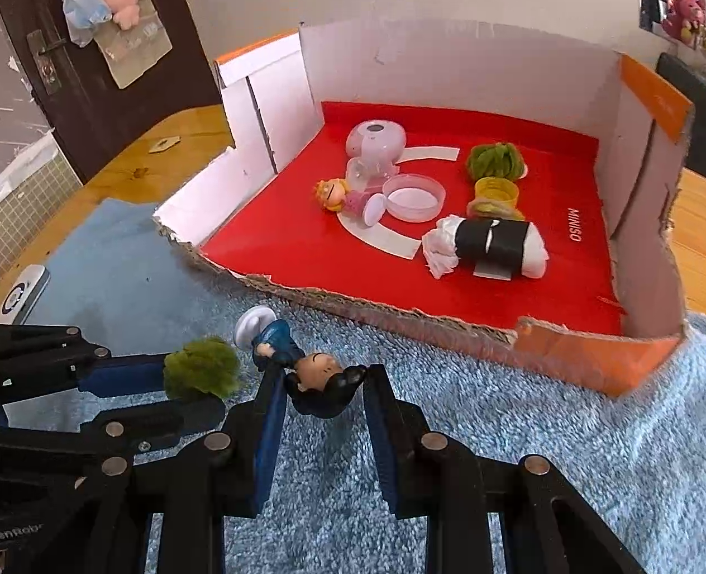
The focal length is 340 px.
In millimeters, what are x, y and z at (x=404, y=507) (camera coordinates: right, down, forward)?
(13, 50, 66)

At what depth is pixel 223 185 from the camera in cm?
23.1

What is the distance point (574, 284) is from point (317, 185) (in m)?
0.171

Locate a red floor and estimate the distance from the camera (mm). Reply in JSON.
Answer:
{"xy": [325, 243], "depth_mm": 208}

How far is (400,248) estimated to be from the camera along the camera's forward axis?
0.646ft

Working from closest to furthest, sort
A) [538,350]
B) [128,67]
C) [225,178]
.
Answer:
[538,350] < [225,178] < [128,67]

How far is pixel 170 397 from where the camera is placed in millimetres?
128

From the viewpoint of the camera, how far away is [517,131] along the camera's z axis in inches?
9.53

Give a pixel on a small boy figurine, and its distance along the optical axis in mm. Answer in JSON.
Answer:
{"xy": [311, 367], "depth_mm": 113}

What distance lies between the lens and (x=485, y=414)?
13.3 centimetres

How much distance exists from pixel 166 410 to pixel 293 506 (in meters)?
0.065

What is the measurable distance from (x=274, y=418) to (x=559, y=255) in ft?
0.579

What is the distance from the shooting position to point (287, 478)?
129 millimetres

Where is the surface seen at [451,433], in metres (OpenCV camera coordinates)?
(0.042, 0.060, 0.131)

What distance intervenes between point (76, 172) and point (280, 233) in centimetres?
115.8

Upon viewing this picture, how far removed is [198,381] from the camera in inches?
5.05

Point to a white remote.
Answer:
(21,297)

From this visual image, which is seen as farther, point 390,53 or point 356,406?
point 390,53

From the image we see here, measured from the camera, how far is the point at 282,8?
3.247 ft

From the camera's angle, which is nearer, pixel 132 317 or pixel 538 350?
pixel 538 350
